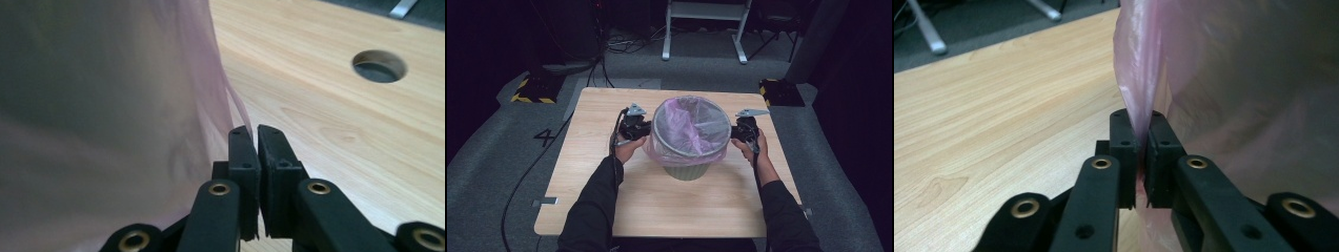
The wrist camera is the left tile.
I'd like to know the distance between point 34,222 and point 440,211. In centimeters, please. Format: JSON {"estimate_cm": 26.9}
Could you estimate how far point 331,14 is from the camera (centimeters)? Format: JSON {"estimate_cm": 30.7}
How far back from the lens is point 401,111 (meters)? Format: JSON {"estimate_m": 0.211}
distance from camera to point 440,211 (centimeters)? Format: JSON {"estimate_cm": 16.2}
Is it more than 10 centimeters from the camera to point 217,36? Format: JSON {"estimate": true}
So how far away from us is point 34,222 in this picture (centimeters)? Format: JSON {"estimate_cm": 17.6}
